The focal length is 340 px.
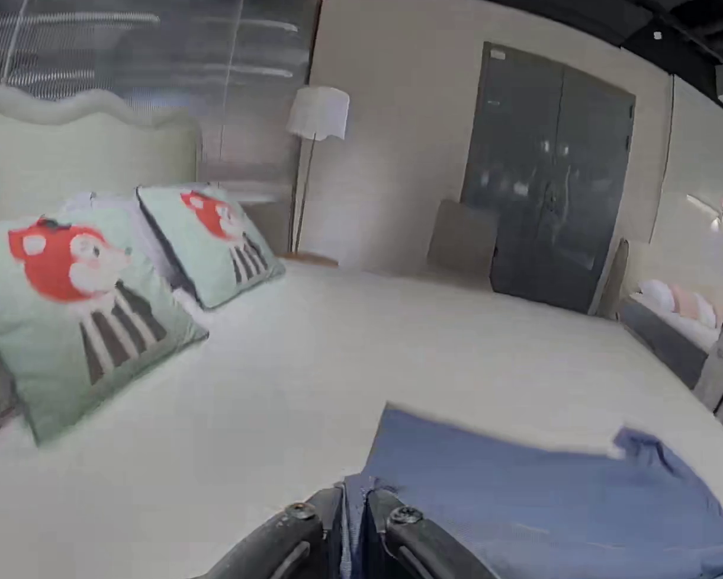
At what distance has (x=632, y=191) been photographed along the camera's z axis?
2.345 metres

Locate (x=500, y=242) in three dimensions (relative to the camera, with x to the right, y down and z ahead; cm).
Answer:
(117.3, -43.4, 271.9)

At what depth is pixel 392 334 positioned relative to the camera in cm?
80.0

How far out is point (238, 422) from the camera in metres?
0.443

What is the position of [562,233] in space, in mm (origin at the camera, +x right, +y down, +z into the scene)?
(1730, -548, 2598)

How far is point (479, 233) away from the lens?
189.5cm

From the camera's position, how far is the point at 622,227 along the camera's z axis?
2454mm

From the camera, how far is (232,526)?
0.279m

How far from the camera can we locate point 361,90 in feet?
8.354

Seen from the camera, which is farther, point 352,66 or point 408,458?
point 352,66

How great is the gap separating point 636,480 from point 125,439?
2.628 ft

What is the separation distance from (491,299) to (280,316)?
789 mm

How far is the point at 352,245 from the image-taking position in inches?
114.65

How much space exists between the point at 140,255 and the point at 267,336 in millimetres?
328

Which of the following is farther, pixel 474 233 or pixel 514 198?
pixel 514 198

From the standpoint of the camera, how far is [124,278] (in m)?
0.525

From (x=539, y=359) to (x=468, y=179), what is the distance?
2.187 metres

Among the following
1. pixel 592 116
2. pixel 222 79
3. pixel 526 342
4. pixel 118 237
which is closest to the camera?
pixel 118 237

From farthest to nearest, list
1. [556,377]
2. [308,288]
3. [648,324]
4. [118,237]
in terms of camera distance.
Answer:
[648,324] → [308,288] → [556,377] → [118,237]

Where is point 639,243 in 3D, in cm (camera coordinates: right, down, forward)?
(238.4, -51.8, 228.5)

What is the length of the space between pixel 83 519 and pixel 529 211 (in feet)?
10.116

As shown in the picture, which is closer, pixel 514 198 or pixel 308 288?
pixel 308 288

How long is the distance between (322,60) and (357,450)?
3.067 m
